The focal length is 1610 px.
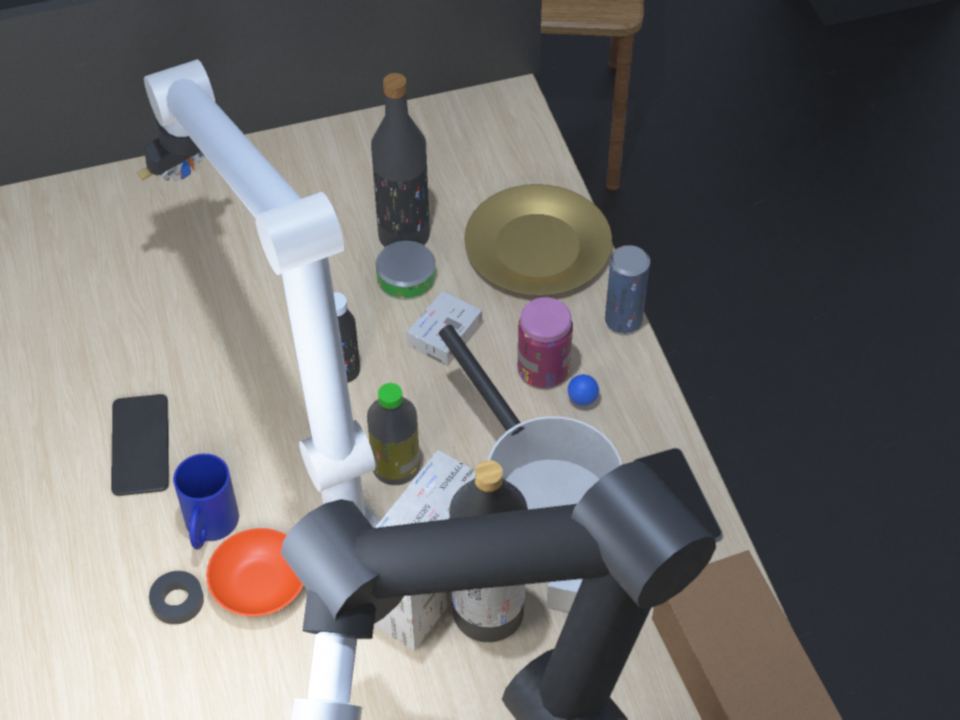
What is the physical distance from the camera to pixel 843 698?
2732 mm

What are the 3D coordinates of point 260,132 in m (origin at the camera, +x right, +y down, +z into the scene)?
(-0.338, -0.350, 2.474)

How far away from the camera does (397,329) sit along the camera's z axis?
2.241 metres

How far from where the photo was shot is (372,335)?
2235mm

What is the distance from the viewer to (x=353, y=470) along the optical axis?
1.858 metres

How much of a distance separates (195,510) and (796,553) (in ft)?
4.346

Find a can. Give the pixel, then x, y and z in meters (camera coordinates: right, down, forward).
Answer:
(405, 269), at (-0.105, -0.127, 2.261)

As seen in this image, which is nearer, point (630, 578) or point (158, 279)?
point (630, 578)

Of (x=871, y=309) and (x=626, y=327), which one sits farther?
(x=871, y=309)

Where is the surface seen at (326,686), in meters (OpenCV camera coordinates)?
(-0.153, 0.325, 1.598)

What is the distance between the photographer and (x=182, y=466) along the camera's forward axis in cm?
199.4

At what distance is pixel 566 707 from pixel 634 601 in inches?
8.55

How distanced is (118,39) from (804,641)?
1.525 m

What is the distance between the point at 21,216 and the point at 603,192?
4.695ft

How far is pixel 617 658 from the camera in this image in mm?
1586

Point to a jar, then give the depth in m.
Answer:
[544, 342], 2.100 m

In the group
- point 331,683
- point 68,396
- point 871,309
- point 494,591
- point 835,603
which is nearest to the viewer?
point 331,683

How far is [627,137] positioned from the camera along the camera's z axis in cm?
353.9

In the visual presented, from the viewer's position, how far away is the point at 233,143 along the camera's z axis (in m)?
1.766
